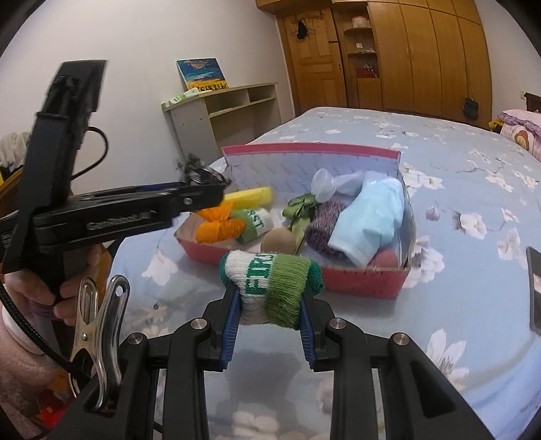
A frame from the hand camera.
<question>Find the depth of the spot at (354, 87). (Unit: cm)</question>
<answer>247.1 cm</answer>
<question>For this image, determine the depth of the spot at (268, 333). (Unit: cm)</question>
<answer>18.8 cm</answer>
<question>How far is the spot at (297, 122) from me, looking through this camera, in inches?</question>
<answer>35.1 in</answer>
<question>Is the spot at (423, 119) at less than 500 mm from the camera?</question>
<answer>no</answer>
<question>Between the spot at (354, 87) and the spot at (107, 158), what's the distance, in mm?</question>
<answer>3054 mm</answer>
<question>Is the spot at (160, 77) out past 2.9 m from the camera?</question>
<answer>no</answer>
